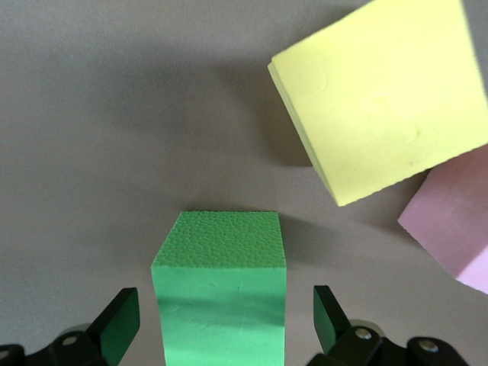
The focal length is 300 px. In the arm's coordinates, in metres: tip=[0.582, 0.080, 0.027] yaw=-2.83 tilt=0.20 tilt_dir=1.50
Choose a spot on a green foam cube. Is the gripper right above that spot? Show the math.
Green foam cube: pixel (219, 286)
Where the gripper would land: (226, 291)
Gap right in the picture ≈ 0.001 m
Gap up in the picture ≈ 0.024 m
Picture right, in the arm's axes = (cos(yaw), sin(yaw)) = (cos(-2.83), sin(-2.83)) = (-0.952, -0.307)
Picture up, in the arm's axes = (-sin(yaw), cos(yaw)) = (0.307, -0.952)
Move = gap right · picture right + gap up · picture up = 0.001 · (-0.952, -0.307) + 0.024 · (0.307, -0.952) = (0.006, -0.023) m
Target = tip + move = (0.582, 0.080) + (0.006, -0.023) = (0.588, 0.057) m
Length of the move = √(0.006² + (-0.023)²) = 0.024 m
Lined up (within 0.02 m)? 0.024 ≥ 0.02, so no
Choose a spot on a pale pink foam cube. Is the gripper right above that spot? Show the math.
Pale pink foam cube: pixel (457, 224)
Where the gripper would land: (226, 291)
Gap right in the picture ≈ 0.110 m
Gap up in the picture ≈ 0.047 m
Picture right, in the arm's axes = (cos(yaw), sin(yaw)) = (cos(-2.83), sin(-2.83)) = (-0.952, -0.307)
Picture up, in the arm's axes = (-sin(yaw), cos(yaw)) = (0.307, -0.952)
Move = gap right · picture right + gap up · picture up = 0.110 · (-0.952, -0.307) + 0.047 · (0.307, -0.952) = (-0.090, -0.079) m
Target = tip + move = (0.582, 0.080) + (-0.090, -0.079) = (0.492, 0.001) m
Length of the move = √((-0.090)² + (-0.079)²) = 0.120 m
Lined up (within 0.02 m)? 0.120 ≥ 0.02, so no
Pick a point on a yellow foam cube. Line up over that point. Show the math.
Yellow foam cube: pixel (381, 100)
Where the gripper would land: (226, 291)
Gap right in the picture ≈ 0.060 m
Gap up in the picture ≈ 0.102 m
Picture right, in the arm's axes = (cos(yaw), sin(yaw)) = (cos(-2.83), sin(-2.83)) = (-0.952, -0.307)
Picture up, in the arm's axes = (-sin(yaw), cos(yaw)) = (0.307, -0.952)
Move = gap right · picture right + gap up · picture up = 0.060 · (-0.952, -0.307) + 0.102 · (0.307, -0.952) = (-0.026, -0.116) m
Target = tip + move = (0.582, 0.080) + (-0.026, -0.116) = (0.556, -0.036) m
Length of the move = √((-0.026)² + (-0.116)²) = 0.119 m
Already lined up (within 0.02 m)? 0.119 ≥ 0.02, so no
